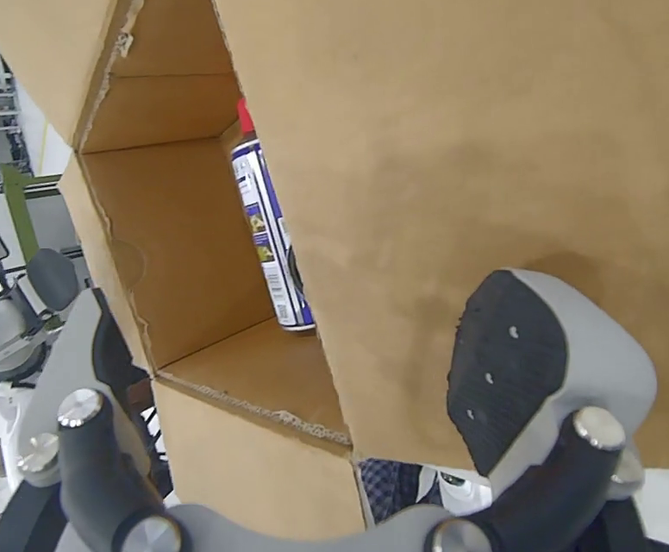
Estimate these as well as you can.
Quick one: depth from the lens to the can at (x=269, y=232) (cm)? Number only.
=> 33.3
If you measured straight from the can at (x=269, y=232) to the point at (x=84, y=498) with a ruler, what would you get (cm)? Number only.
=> 27.8
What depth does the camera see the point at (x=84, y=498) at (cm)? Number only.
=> 6.4
